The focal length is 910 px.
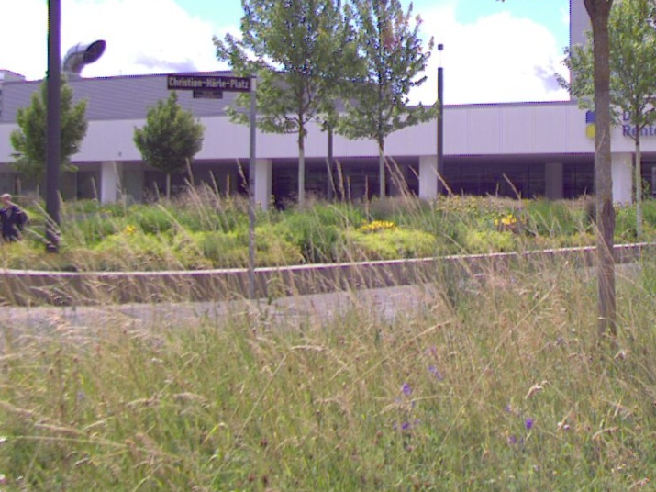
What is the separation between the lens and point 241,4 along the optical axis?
71.0 ft

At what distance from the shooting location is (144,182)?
5833 cm

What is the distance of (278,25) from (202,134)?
31.3m

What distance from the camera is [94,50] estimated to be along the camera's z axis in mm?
68551

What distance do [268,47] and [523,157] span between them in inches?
1299

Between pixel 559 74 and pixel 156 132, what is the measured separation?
2513 cm

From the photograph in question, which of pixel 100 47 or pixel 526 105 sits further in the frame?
pixel 100 47

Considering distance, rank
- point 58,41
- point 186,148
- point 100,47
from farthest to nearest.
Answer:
point 100,47, point 186,148, point 58,41

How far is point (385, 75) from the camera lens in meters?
23.0

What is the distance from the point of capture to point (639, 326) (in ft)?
21.7

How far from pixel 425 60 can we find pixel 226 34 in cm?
533

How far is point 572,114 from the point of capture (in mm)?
42188

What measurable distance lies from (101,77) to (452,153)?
28.9 m

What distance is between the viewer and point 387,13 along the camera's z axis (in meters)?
22.5

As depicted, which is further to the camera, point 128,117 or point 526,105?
point 128,117

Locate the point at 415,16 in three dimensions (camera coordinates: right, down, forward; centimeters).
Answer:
(221, -557, 2267)

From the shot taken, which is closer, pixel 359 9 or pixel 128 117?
pixel 359 9

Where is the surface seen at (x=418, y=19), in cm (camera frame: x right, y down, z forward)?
(234, -555, 2285)

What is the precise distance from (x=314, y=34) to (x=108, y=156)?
36.0 metres

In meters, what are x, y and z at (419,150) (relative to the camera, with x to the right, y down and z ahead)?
(4.66, -4.65, 45.52)

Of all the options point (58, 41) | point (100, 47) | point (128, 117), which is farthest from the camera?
point (100, 47)

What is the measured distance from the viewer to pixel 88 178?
196 ft

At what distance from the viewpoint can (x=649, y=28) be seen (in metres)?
21.2
